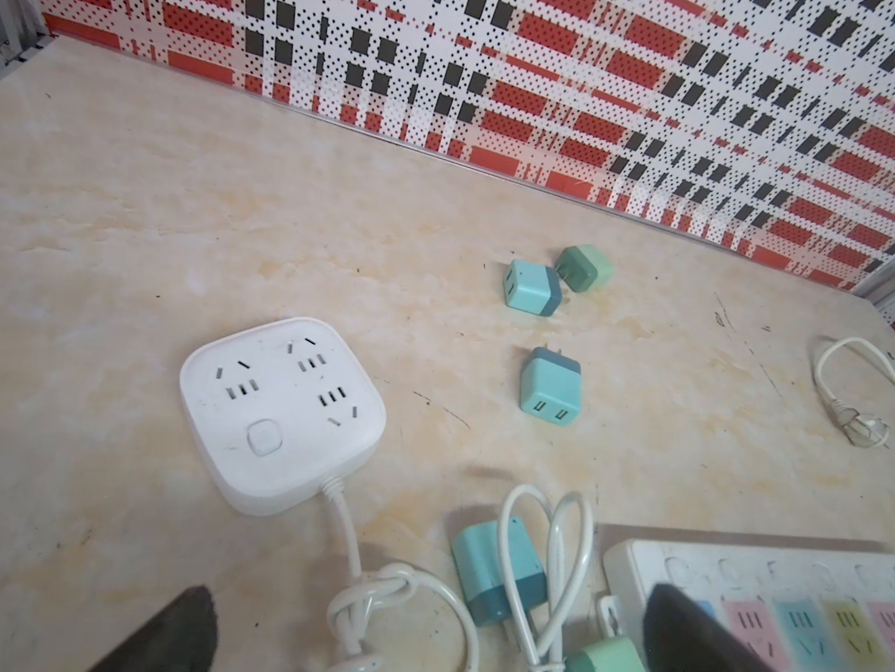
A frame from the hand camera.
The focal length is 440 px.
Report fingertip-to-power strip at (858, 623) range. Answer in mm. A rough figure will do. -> 354
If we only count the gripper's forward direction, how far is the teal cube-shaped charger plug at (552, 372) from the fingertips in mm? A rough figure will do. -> 234
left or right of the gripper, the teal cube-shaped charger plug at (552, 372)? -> right
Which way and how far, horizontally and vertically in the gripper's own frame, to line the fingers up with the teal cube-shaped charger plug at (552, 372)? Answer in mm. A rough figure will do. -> 97 right, 70 down
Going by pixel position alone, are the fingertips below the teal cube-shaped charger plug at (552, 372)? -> yes
